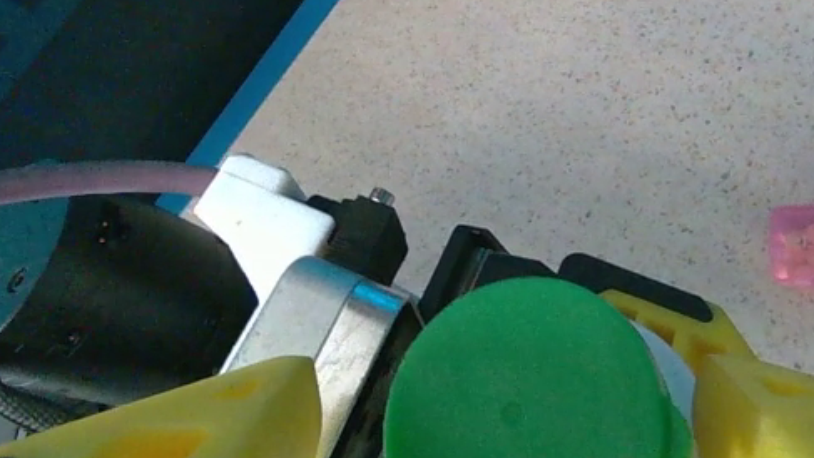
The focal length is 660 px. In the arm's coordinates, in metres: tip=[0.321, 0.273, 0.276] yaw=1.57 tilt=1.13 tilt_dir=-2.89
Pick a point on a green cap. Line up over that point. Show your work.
Green cap: at (535, 427)
Spot straight below the gripper: (505, 388)
Gap right in the image ~ 0.011 m
Gap up in the image ~ -0.008 m
Image right, in the arm's axes = (cos(yaw), sin(yaw)) = (cos(1.57), sin(1.57)) = (0.001, 1.000)
Image up, in the arm's axes = (-sin(yaw), cos(yaw)) = (-1.000, 0.001)
Move = gap right * image right + gap up * image up = 0.011 * (0.001, 1.000) + (-0.008) * (-1.000, 0.001) = (0.008, 0.011) m
New position = tip + move = (0.321, 0.273) + (0.008, 0.011) = (0.329, 0.284) m
Length of the move = sqrt(0.008**2 + 0.011**2) = 0.014 m
Lined up already (within 0.02 m)? 0.014 < 0.02, so yes
